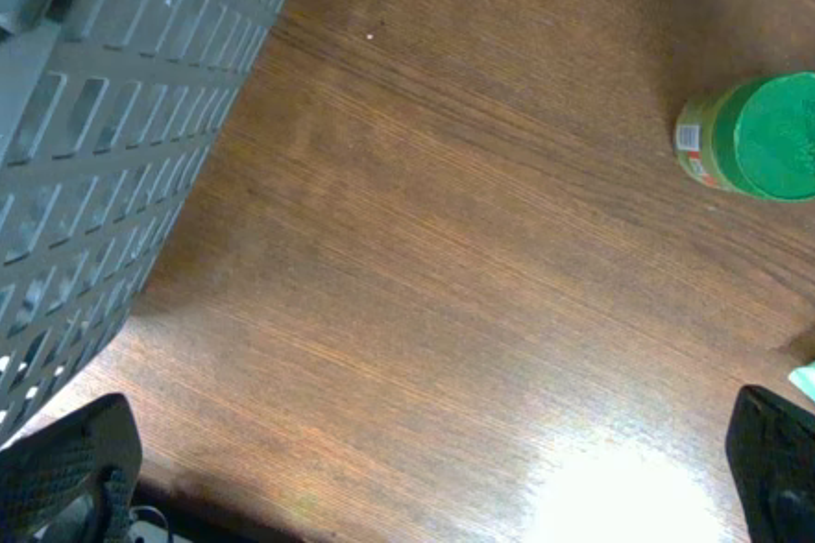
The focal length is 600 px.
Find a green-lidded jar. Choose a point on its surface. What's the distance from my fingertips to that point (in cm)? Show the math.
Where the fingertips would meet: at (433, 424), depth ≈ 9.5 cm
Green-lidded jar: at (771, 137), depth ≈ 30.4 cm
Ahead = object depth − fingertip depth = 30.4 − 9.5 = 20.9 cm
Right of the fingertips ≈ 17.0 cm
Down from the fingertips ≈ -7.2 cm
Total distance = √(ahead² + right² + down²) = √(20.9² + 17.0² + (-7.2)²) = 27.9 cm
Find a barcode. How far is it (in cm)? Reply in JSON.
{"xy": [688, 130], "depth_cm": 36.0}
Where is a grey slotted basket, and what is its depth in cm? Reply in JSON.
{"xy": [76, 117], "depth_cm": 18.2}
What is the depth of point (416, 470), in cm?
41.8
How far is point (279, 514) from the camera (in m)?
0.425
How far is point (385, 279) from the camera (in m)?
0.401
